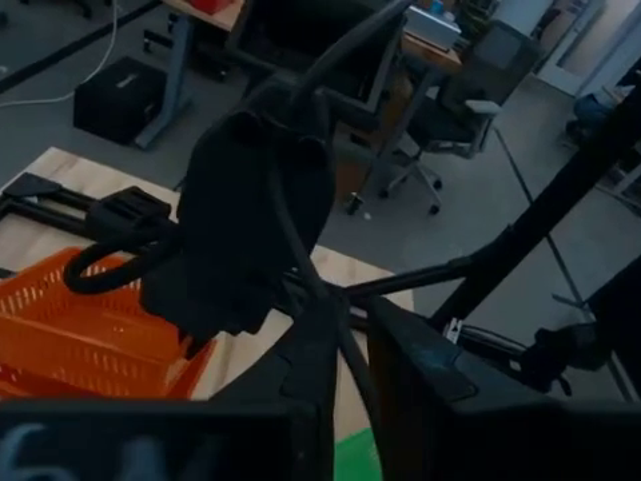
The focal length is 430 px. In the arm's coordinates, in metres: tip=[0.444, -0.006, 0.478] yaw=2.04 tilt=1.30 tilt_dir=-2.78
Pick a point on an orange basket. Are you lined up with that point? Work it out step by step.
Orange basket: at (8, 381)
Going straight down, the gripper lands: below the picture
Gap right in the picture ≈ -0.155 m
Gap up in the picture ≈ 0.120 m
Picture right, in the arm's axes = (cos(yaw), sin(yaw)) = (cos(2.04), sin(2.04)) = (-0.452, 0.892)
Picture up, in the arm's axes = (-sin(yaw), cos(yaw)) = (-0.892, -0.452)
Move = gap right * picture right + gap up * picture up = -0.155 * (-0.452, 0.892) + 0.120 * (-0.892, -0.452) = (-0.037, -0.193) m
Target = tip + move = (0.444, -0.006) + (-0.037, -0.193) = (0.407, -0.199) m
Distance to move = sqrt((-0.037)^2 + (-0.193)^2) = 0.197 m
Lined up (within 0.02 m)? 0.197 >= 0.02, so no
